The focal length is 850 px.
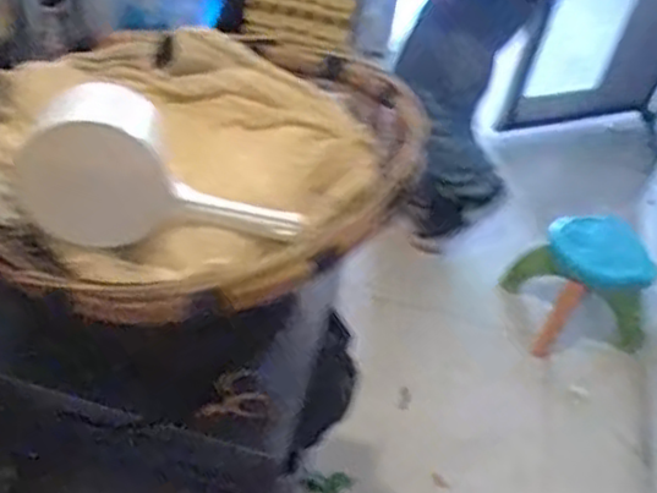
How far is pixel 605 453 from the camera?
186.1 centimetres

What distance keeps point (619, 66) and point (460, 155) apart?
2.916 feet

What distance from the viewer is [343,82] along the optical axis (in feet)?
3.53

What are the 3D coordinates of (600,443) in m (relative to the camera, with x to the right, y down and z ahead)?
(0.564, 0.415, 1.876)

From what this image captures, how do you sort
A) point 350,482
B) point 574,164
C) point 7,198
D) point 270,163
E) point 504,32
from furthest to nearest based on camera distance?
point 574,164, point 504,32, point 350,482, point 270,163, point 7,198

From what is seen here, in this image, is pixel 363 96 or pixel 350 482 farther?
pixel 350 482

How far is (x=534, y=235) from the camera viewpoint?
234.5cm

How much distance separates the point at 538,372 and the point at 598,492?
299 millimetres

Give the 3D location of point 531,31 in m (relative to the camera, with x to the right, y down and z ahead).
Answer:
(0.510, -0.549, 2.292)

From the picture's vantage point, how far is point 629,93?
2.71 metres

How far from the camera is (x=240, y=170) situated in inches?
39.64

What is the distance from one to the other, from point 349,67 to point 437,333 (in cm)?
103.1

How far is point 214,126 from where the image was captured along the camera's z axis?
1048mm

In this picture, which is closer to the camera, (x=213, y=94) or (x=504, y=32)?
(x=213, y=94)

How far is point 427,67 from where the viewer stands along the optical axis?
6.267 ft

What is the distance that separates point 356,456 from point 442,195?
27.59 inches

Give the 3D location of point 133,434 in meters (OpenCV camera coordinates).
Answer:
(-0.254, 0.247, 1.088)

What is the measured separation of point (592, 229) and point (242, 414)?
120.3 cm

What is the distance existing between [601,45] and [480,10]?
918 millimetres

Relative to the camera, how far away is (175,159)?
1025 millimetres

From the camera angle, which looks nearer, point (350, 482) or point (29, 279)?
point (29, 279)

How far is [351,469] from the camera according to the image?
5.462 feet

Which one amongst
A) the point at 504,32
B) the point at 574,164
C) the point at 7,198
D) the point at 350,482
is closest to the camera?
the point at 7,198
